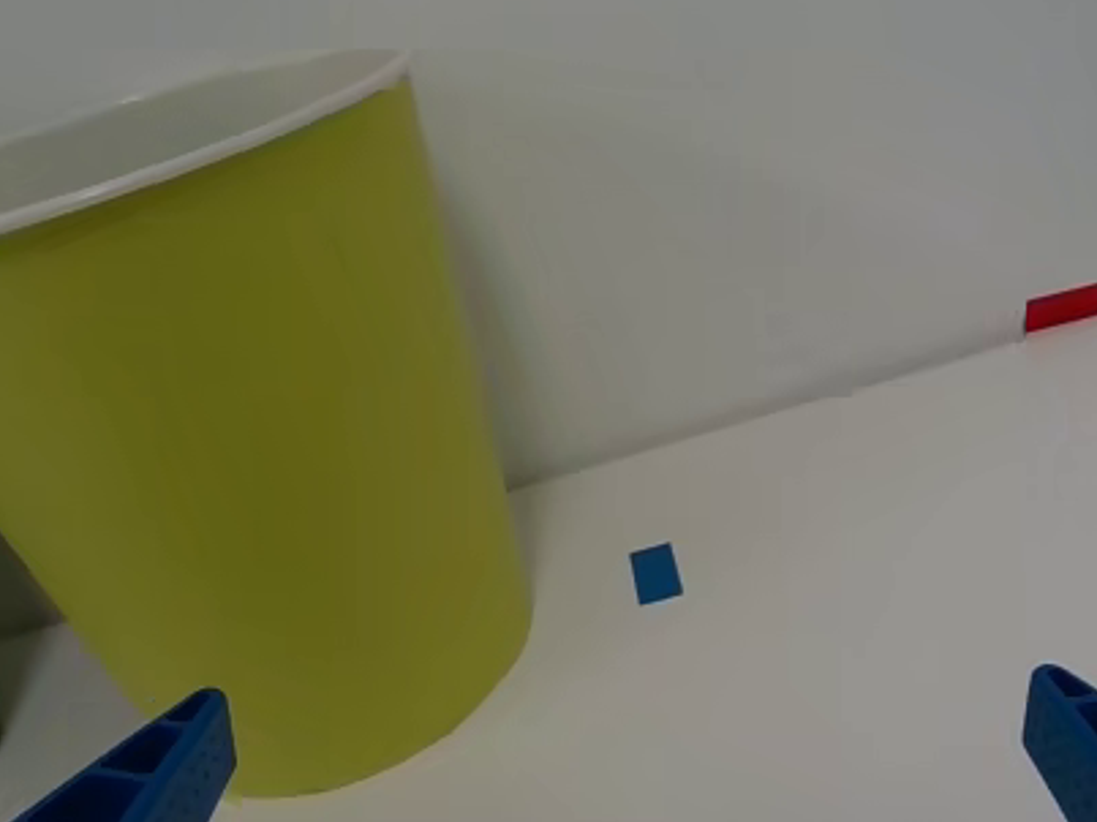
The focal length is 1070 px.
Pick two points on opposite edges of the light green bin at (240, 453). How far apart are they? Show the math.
True span ≈ 28.6 cm
Opposite edges: (154, 94), (309, 793)
Span in pixels = sqrt((309 - 154)^2 + (793 - 94)^2) = 716 px
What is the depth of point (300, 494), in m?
0.33
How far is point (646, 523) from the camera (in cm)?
49.0
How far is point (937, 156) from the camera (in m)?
0.51
